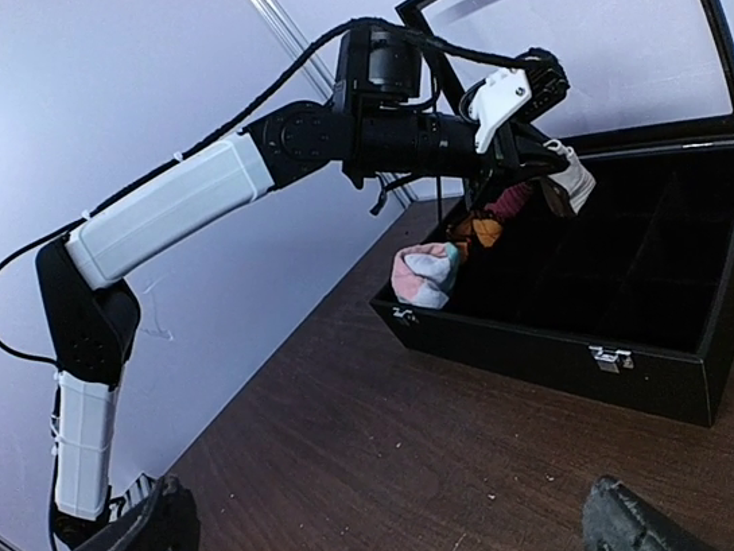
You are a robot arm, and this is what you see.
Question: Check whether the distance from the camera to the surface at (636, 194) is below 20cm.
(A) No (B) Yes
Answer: A

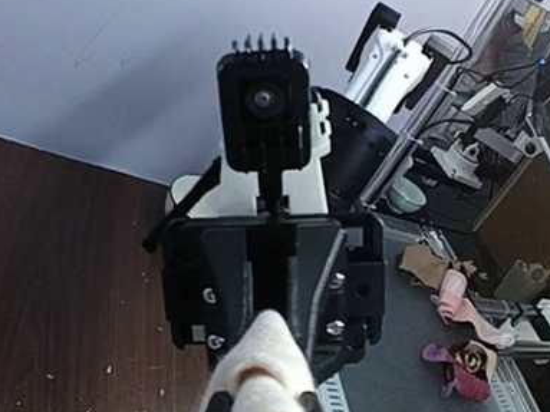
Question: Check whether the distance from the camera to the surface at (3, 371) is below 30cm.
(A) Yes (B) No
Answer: B

